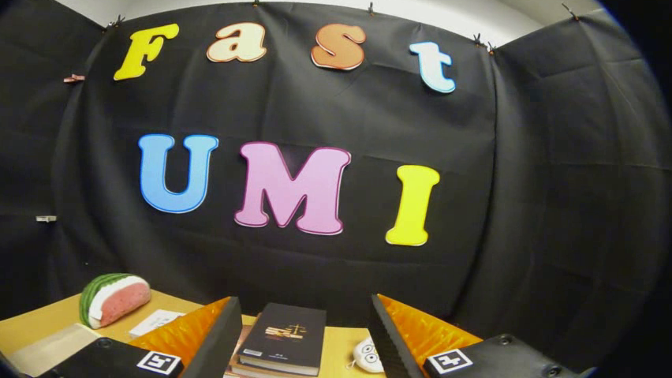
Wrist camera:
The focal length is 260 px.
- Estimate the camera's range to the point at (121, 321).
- Approximately 435 millimeters
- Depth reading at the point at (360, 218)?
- Approximately 827 millimeters
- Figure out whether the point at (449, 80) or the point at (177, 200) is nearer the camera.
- The point at (177, 200)
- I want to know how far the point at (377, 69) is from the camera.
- Approximately 832 millimeters
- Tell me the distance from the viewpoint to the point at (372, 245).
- Approximately 833 millimeters
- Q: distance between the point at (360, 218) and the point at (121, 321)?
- Approximately 839 millimeters
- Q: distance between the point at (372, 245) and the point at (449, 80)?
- Approximately 782 millimeters
